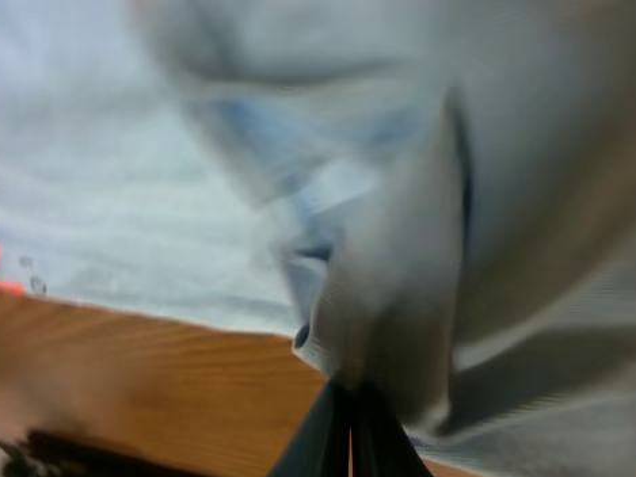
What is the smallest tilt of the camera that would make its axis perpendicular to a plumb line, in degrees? approximately 46 degrees
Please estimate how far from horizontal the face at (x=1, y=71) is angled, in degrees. approximately 6 degrees
